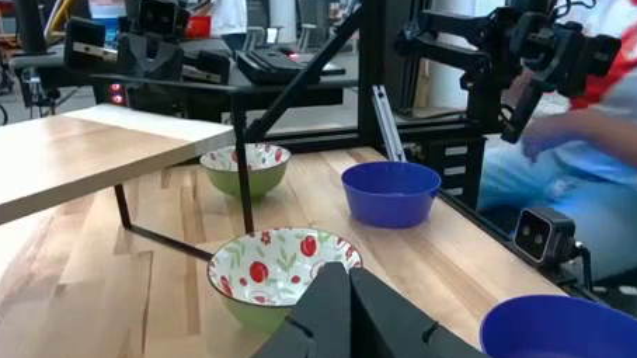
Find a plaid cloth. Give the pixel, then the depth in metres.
Not in view
